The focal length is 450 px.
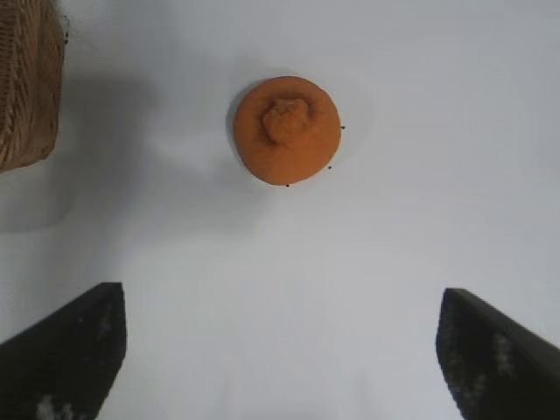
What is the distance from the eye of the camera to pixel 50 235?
316mm

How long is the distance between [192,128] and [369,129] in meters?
0.12

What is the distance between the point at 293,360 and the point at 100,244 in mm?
154

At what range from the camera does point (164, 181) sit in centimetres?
30.9

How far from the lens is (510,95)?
11.34 inches

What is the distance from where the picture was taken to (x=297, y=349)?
0.971 feet

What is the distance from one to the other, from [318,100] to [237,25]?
0.08m

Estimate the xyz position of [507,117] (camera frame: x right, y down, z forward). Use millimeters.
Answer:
(142, -53, 288)

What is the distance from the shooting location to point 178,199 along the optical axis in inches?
12.12

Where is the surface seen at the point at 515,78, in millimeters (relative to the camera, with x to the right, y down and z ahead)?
(148, -78, 288)

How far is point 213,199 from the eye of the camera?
1.002 feet

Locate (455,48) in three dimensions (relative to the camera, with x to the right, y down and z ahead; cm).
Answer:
(11.2, -9.8, 29.3)

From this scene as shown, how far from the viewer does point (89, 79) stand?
318 mm

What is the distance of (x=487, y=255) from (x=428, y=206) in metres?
0.05

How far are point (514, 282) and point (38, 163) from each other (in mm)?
327

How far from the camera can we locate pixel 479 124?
0.29 metres

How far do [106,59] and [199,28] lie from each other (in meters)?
0.07

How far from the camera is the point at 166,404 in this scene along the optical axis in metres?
0.30
